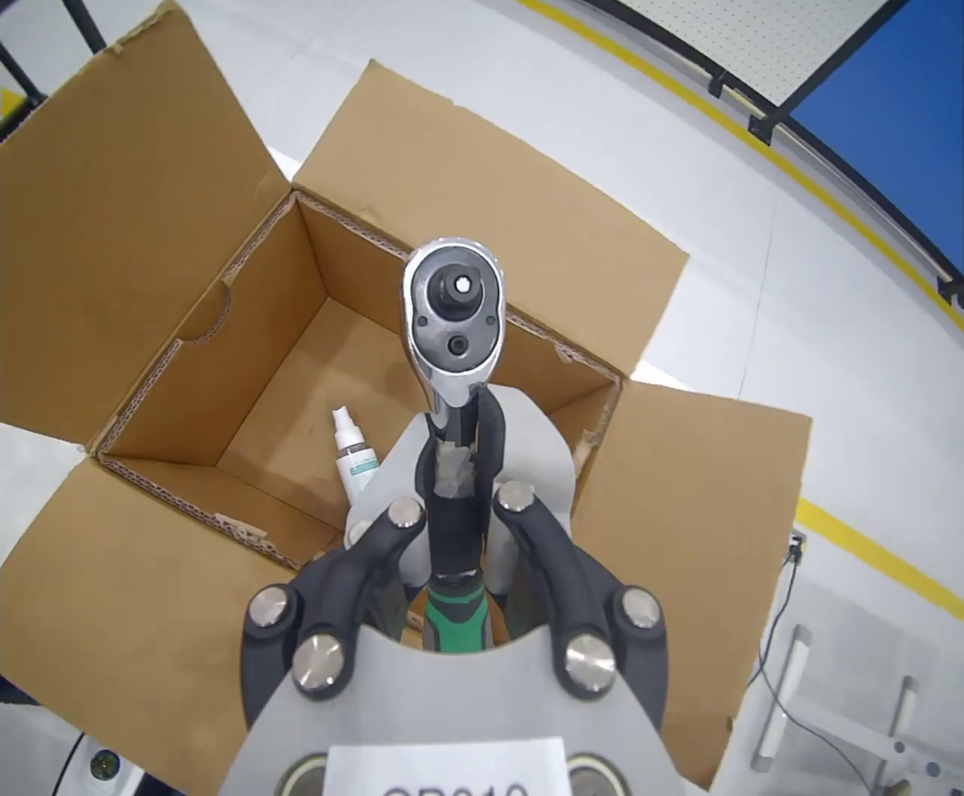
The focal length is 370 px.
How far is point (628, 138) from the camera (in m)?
1.503
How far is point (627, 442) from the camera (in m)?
0.277
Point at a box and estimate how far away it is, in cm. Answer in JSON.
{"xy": [482, 189], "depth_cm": 28.7}
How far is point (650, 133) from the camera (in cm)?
153.9
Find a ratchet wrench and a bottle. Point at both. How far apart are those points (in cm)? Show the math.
Ratchet wrench: at (455, 318), depth ≈ 10.4 cm
Bottle: at (353, 453), depth ≈ 35.3 cm
Difference in the image plane ≈ 13.3 cm
Depth difference = 35.3 − 10.4 = 24.9 cm
Total distance = √(difference in the image plane² + depth difference²) = √(13.3² + 24.9²) = 28.2 cm
